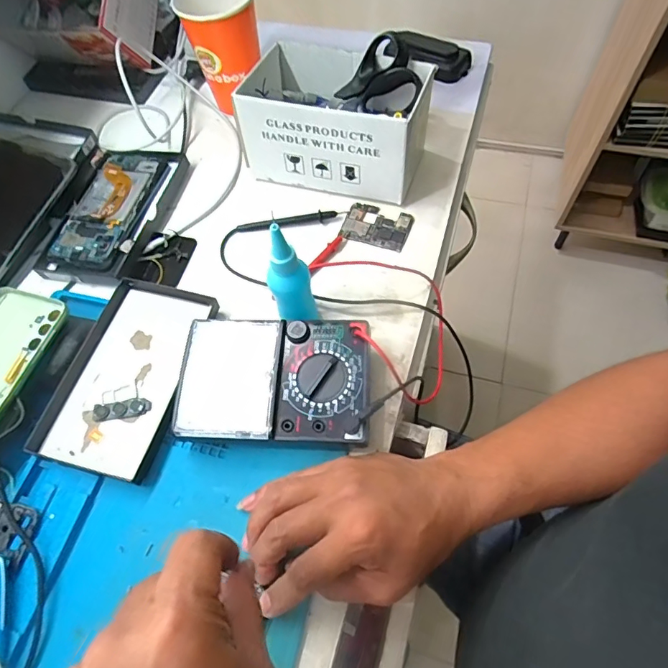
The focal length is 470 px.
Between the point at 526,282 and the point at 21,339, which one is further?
the point at 526,282

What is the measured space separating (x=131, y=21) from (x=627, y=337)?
4.228ft

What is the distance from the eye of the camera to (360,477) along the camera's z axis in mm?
311

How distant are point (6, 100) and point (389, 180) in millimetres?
578

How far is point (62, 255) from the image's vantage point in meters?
0.48

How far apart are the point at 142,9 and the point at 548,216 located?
1182 millimetres

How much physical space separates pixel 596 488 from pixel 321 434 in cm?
20.4

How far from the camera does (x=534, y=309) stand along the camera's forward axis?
4.378 ft

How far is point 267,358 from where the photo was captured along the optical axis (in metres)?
0.37

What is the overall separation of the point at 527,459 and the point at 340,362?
0.505ft

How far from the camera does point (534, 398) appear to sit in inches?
45.23

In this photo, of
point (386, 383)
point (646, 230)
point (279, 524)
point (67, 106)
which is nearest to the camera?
point (279, 524)

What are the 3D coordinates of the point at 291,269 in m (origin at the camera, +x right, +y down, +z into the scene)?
(-0.033, -0.050, 0.363)

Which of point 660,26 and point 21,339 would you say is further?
point 660,26

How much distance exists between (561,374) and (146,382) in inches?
42.13

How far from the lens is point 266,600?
1.018 feet

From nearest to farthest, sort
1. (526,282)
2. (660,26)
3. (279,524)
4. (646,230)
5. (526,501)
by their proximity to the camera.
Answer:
(279,524) → (526,501) → (660,26) → (646,230) → (526,282)

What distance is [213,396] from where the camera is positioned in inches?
14.38

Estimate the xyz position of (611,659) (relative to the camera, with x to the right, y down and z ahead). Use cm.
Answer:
(13.0, 15.3, 22.1)

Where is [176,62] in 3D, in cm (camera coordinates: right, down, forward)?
(-22.1, -38.1, 65.8)

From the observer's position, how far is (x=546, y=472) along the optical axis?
33.8 centimetres

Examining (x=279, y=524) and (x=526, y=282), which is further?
(x=526, y=282)

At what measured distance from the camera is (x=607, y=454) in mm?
341
